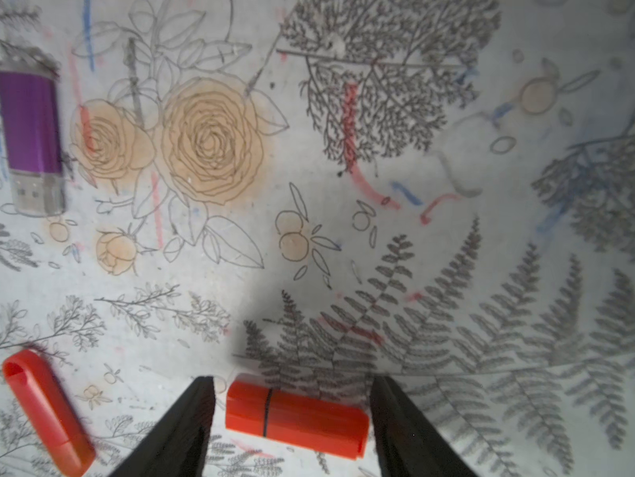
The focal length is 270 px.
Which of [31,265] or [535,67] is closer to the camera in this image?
[535,67]

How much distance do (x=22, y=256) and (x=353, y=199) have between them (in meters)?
0.14

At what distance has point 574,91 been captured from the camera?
0.264 feet

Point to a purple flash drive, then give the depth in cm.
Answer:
[31,132], 8.5 cm

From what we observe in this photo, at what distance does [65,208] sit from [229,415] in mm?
101

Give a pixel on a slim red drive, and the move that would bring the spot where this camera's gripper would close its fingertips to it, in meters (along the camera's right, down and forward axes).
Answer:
(47, 413), offset (-0.116, 0.025, 0.017)

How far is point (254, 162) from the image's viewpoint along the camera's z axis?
0.09 m

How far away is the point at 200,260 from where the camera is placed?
0.10m

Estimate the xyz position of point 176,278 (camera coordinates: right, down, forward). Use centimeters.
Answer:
(-5.6, 1.5, 10.1)

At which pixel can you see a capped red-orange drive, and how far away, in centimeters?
(297, 417), 10.3 centimeters

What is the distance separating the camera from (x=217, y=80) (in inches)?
3.32

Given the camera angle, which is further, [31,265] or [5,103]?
[31,265]

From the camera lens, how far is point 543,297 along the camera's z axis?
0.09 metres

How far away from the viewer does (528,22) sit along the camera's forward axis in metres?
0.08

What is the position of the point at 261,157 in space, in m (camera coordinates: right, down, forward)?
(-0.019, -0.025, 0.089)

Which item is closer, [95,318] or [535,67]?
[535,67]

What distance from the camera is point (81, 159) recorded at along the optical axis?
0.305ft

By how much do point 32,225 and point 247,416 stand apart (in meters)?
0.12

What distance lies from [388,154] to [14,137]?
0.430 feet

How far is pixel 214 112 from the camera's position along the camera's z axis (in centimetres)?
8.7
